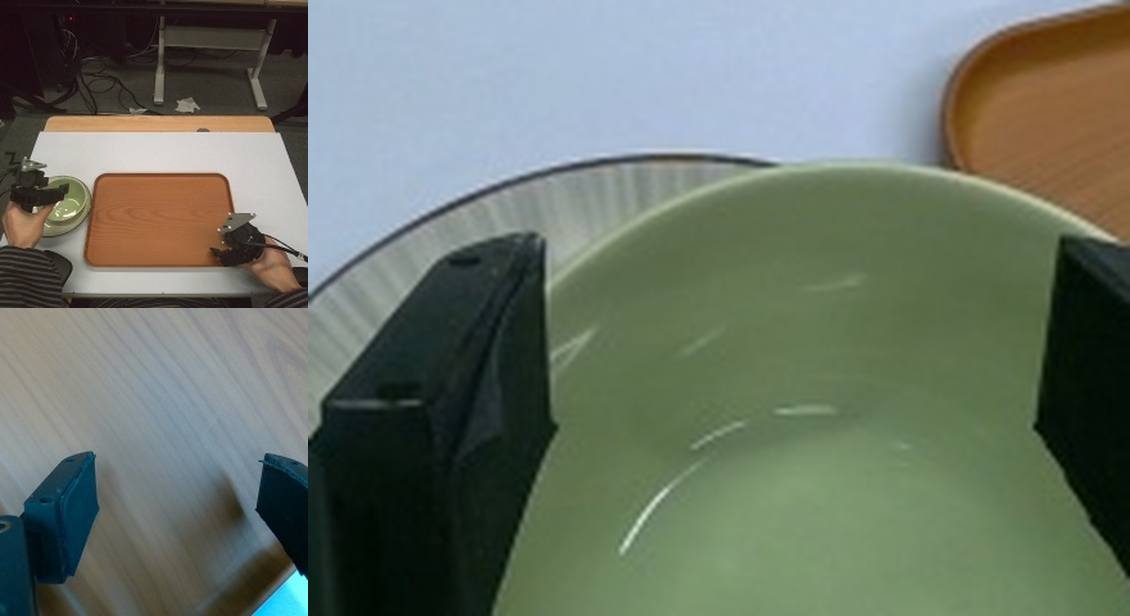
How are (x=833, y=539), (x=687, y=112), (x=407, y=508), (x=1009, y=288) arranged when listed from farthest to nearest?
1. (x=687, y=112)
2. (x=833, y=539)
3. (x=1009, y=288)
4. (x=407, y=508)

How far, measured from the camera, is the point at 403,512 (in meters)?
0.073

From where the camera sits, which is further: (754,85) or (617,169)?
(754,85)

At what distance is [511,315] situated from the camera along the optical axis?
0.288ft

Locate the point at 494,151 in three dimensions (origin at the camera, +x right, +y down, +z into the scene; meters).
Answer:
(-0.053, -0.037, 0.223)

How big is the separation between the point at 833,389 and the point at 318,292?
0.314ft

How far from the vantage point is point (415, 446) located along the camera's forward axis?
0.233 feet

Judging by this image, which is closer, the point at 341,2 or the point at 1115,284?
the point at 1115,284

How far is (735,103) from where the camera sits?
0.761 ft

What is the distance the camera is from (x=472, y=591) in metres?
0.079

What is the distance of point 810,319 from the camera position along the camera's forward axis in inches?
6.44

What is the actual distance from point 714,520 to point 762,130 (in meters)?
0.100

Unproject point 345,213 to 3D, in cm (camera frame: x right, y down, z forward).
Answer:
(-8.5, -2.2, 21.5)

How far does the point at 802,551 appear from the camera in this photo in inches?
6.79

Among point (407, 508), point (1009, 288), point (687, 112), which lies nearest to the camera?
point (407, 508)

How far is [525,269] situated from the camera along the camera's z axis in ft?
0.306

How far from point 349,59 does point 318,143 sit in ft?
0.081

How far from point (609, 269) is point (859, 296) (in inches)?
1.80

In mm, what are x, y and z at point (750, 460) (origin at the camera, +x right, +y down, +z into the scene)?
(5, 27, 174)

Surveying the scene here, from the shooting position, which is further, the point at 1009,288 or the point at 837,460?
the point at 837,460

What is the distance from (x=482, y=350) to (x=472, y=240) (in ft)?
0.361

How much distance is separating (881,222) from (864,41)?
0.108 m

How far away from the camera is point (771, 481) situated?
0.572 ft
